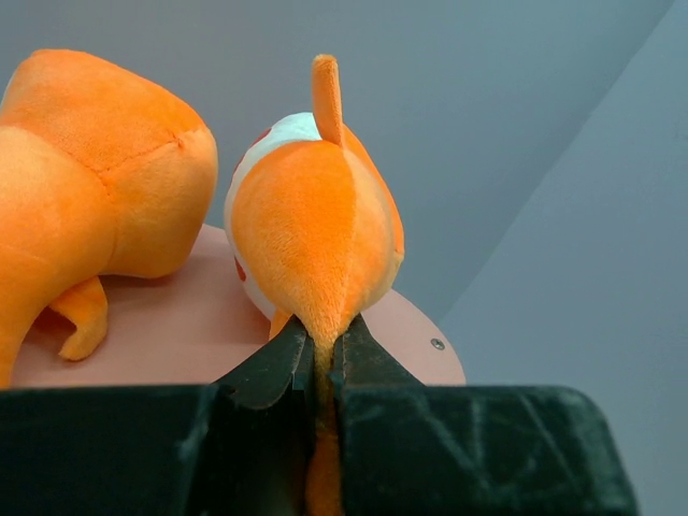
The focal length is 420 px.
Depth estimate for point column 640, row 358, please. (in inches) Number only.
20.1
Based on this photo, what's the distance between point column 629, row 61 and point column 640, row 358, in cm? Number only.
39.2
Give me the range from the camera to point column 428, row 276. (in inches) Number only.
26.2
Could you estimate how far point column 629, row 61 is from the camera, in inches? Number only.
22.1
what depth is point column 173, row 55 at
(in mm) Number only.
371
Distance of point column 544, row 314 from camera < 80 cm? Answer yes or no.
Yes.
